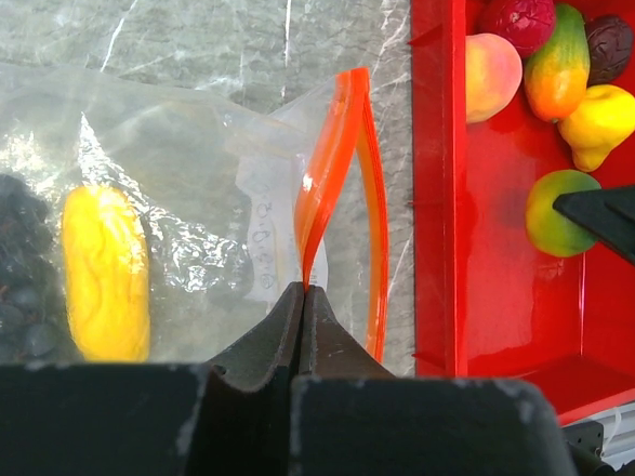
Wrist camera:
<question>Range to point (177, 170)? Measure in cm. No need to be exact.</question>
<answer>31 cm</answer>
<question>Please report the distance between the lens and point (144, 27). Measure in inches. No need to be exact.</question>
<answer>12 in</answer>
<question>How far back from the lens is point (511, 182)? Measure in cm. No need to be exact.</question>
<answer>45 cm</answer>
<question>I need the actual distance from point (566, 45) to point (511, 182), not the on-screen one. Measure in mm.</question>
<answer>138 mm</answer>
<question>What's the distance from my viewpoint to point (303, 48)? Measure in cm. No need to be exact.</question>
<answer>35 cm</answer>
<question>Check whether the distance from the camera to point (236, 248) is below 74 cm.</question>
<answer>yes</answer>
